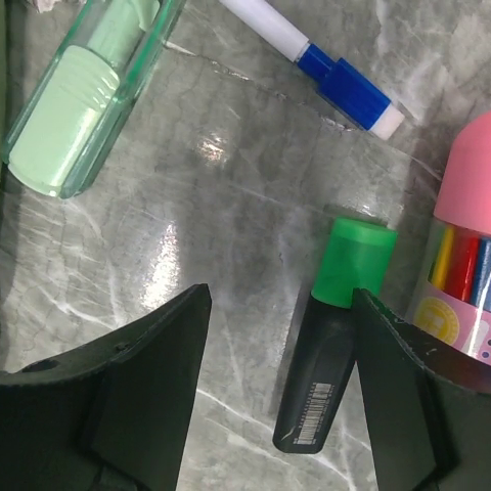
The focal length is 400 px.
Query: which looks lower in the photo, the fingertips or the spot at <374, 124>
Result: the fingertips
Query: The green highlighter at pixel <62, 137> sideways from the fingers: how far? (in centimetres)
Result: left 7.0 cm
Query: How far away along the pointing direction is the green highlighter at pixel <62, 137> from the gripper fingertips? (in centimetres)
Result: approx. 2.7 cm
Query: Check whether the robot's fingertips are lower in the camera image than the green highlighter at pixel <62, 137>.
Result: yes
